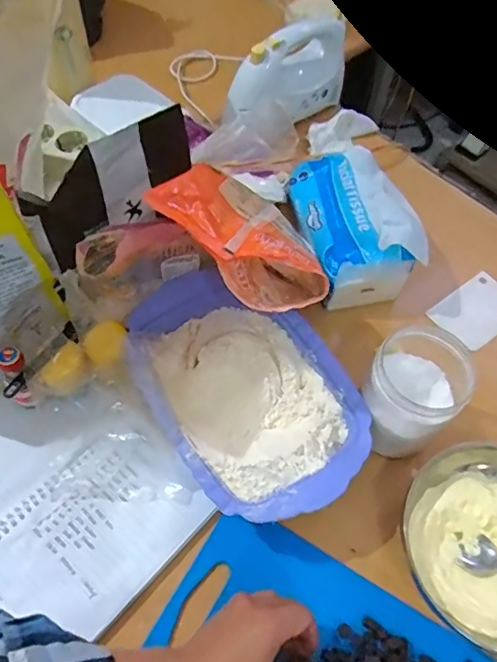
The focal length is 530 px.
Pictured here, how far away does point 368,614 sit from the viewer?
1.557ft

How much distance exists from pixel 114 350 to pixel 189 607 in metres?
0.249

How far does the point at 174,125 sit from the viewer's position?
1.695 feet

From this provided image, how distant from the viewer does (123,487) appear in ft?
1.696

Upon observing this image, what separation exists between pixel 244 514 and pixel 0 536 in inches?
9.08

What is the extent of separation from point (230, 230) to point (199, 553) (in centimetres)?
30.1

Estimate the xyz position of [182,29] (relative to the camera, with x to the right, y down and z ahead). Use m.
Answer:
(-0.117, -0.538, 0.944)

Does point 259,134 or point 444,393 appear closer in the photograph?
point 444,393

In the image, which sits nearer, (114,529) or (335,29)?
(114,529)

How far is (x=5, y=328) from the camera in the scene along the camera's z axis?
0.514m

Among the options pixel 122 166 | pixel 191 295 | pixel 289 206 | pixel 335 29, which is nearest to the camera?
pixel 122 166

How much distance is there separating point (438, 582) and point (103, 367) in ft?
1.207

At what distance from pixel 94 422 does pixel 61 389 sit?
0.154 ft

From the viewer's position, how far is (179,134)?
525 mm

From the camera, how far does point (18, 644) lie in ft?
1.074

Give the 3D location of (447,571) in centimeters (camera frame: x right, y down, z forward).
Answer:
(18.0, 21.7, 47.8)

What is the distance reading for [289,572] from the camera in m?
0.494

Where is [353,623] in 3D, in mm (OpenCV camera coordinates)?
(93, 260, 470)

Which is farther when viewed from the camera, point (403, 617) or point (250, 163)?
point (250, 163)

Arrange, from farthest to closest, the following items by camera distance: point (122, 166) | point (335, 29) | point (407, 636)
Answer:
point (335, 29) → point (122, 166) → point (407, 636)

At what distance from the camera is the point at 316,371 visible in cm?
54.0

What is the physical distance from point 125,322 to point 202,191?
0.163 m

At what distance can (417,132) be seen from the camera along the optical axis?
1923 millimetres
